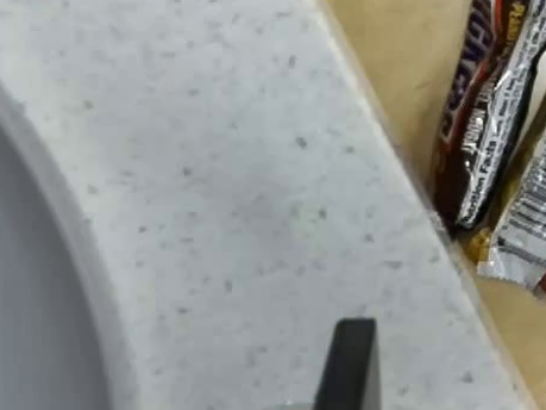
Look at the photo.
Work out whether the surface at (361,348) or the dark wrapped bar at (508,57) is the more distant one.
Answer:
The dark wrapped bar at (508,57)
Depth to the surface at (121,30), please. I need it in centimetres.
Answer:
20.5 cm
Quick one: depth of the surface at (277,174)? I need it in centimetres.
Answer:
20.1 cm
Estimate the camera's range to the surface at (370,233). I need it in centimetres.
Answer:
19.7 cm
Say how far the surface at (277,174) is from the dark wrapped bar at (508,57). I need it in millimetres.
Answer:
141 mm
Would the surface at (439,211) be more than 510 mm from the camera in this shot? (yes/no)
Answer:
No
